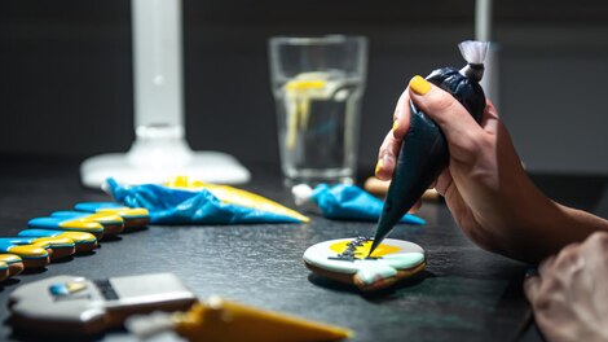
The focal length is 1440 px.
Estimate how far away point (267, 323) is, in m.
0.82
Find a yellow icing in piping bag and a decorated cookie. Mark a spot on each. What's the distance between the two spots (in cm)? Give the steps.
Yellow icing in piping bag: at (237, 330), depth ≈ 81.3 cm
Decorated cookie: at (365, 266), depth ≈ 95.2 cm
Difference in the image plane ≈ 8.1 cm
Depth difference = 95.2 − 81.3 = 13.9 cm
Total distance = √(difference in the image plane² + depth difference²) = √(8.1² + 13.9²) = 16.1 cm
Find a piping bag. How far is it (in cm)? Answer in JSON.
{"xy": [430, 137], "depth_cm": 99.6}
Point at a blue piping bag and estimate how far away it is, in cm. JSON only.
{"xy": [192, 206], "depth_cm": 120.1}
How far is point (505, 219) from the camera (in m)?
1.03
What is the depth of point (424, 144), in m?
0.99
